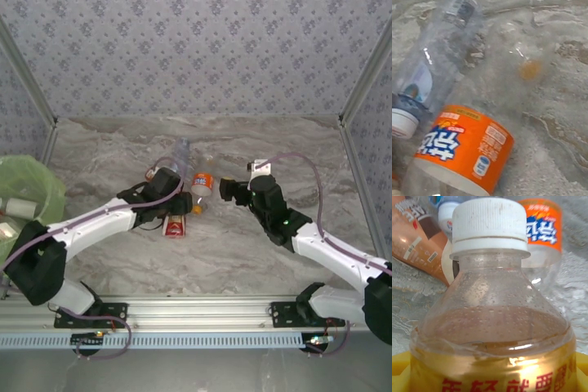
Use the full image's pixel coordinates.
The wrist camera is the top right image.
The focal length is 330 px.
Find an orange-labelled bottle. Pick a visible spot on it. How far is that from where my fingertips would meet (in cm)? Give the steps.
Where the fingertips would meet: pixel (532, 194), depth ≈ 9.3 cm
Orange-labelled bottle: pixel (462, 150), depth ≈ 24.3 cm
Ahead = object depth - fingertip depth = 24.3 - 9.3 = 15.0 cm
Right of the fingertips ≈ -5.0 cm
Down from the fingertips ≈ 2.4 cm
Straight-line distance = √(ahead² + right² + down²) = √(15.0² + (-5.0)² + 2.4²) = 16.0 cm
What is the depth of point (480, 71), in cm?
38.1
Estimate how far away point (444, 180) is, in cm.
24.6
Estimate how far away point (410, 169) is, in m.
0.26
